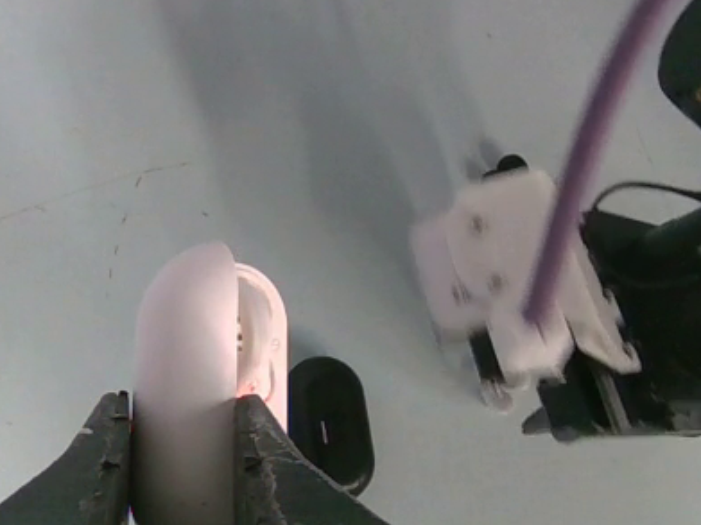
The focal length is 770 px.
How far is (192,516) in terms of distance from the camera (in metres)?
0.13

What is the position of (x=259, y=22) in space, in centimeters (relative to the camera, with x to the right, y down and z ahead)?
(-4.8, -12.2, 40.0)

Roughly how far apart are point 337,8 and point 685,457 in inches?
12.35

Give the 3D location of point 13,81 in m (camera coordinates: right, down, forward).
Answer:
(-0.154, -0.084, 0.336)

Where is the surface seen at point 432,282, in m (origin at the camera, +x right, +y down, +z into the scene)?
(0.024, 0.006, 0.248)

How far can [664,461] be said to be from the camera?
45.9 centimetres

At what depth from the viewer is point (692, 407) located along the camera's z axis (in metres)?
0.30

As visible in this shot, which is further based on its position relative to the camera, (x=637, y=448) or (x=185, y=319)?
(x=637, y=448)

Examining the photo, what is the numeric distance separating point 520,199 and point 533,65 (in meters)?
0.25

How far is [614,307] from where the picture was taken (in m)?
0.29

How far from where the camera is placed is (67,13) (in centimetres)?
35.4

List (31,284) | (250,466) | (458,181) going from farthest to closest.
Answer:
(458,181)
(31,284)
(250,466)

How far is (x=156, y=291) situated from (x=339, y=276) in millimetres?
251

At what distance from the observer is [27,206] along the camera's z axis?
1.075 ft

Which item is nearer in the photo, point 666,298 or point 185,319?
point 185,319

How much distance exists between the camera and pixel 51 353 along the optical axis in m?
0.32

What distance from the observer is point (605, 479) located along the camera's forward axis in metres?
0.44

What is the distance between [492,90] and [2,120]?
0.27 m

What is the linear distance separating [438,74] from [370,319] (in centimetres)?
14.4

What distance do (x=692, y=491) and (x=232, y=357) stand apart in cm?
40.1

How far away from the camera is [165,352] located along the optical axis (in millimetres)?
136

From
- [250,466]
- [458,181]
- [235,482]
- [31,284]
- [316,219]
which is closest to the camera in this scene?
[250,466]

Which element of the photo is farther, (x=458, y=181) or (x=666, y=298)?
(x=458, y=181)
